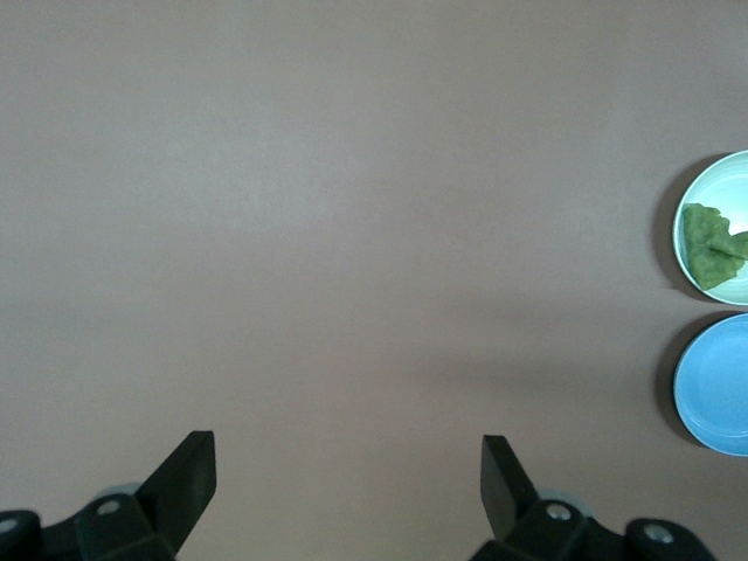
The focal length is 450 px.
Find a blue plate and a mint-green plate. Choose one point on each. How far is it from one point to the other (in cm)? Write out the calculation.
Blue plate: pixel (713, 367), depth ≈ 61.7 cm
Mint-green plate: pixel (720, 187), depth ≈ 59.0 cm
Difference across the image ≈ 24.2 cm
Depth difference = 61.7 - 59.0 = 2.7 cm
Total distance = √(difference across the image² + depth difference²) = √(24.2² + 2.7²) = 24.4 cm
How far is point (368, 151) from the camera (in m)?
0.601
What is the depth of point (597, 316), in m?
0.617
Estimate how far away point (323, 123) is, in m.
0.598
